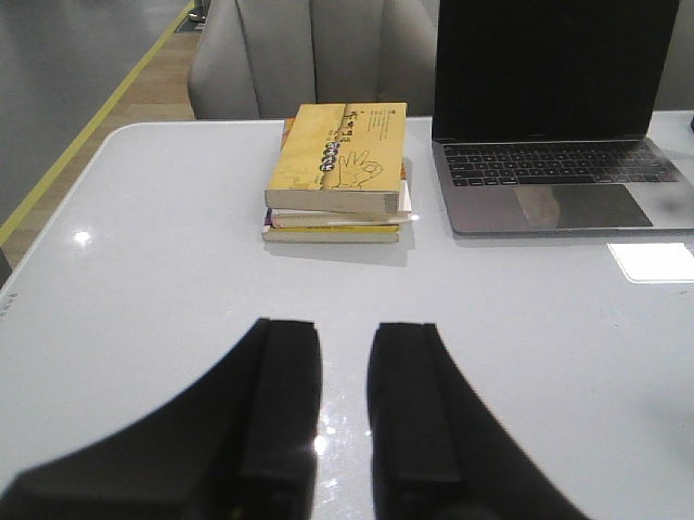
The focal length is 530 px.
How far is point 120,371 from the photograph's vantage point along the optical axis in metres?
0.468

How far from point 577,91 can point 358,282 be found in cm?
42.2

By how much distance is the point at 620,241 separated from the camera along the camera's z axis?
589 millimetres

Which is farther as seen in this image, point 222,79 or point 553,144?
point 222,79

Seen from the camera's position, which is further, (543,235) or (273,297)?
(543,235)

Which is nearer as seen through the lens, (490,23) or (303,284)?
(303,284)

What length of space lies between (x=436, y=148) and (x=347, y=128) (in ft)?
0.462

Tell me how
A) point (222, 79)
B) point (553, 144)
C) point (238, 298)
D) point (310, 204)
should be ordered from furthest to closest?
point (222, 79) → point (553, 144) → point (310, 204) → point (238, 298)

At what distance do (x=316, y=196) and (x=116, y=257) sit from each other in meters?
0.230

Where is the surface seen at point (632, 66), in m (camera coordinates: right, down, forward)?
(0.375, -0.223, 0.707)

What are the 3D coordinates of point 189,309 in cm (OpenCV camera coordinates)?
(-15.6, 7.2, 52.5)

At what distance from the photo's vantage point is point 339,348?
0.483 metres

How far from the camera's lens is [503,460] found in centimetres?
7.2

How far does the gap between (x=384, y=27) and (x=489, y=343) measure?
72.7cm

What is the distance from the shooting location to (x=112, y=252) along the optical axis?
59.5 cm

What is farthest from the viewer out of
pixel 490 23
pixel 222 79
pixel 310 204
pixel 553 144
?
pixel 222 79

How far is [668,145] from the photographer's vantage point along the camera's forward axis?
29.51 inches

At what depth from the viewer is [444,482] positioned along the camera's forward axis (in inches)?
2.64

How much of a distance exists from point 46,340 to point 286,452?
1.659 ft

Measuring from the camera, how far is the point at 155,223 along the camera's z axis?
63.4 cm

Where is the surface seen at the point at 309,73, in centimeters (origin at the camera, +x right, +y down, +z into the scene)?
(-7.8, -33.0, 108.0)

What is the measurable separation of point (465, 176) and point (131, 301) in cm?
42.1

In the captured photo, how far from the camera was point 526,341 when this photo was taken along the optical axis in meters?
0.484
